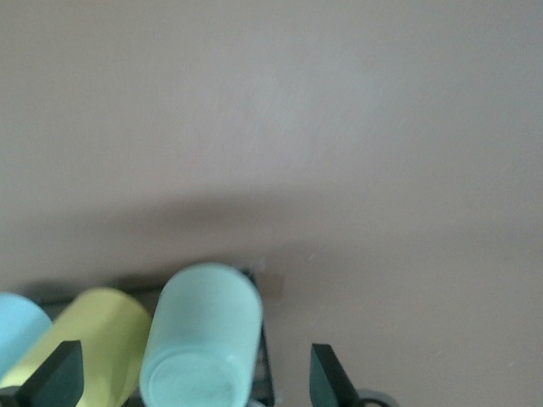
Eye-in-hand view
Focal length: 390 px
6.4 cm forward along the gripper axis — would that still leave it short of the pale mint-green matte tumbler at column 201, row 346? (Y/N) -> N
